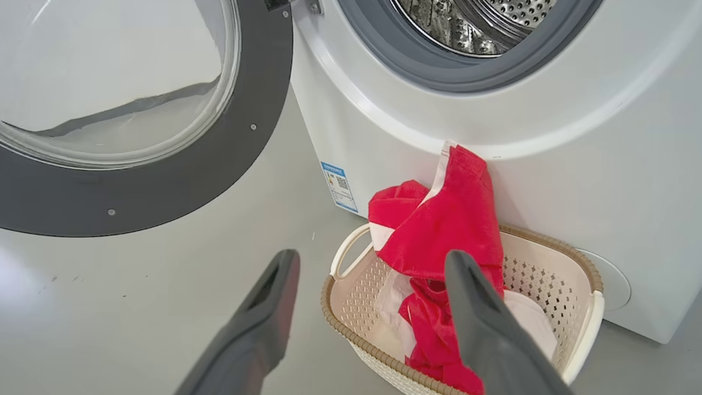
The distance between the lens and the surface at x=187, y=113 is 496 mm.
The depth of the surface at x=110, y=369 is 654 mm.
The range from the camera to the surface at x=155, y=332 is 701 mm.
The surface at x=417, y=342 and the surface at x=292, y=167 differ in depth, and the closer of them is the surface at x=417, y=342.
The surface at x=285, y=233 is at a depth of 839 mm.
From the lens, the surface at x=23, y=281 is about 957 mm away.
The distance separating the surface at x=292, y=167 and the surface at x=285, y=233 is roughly 286 mm.
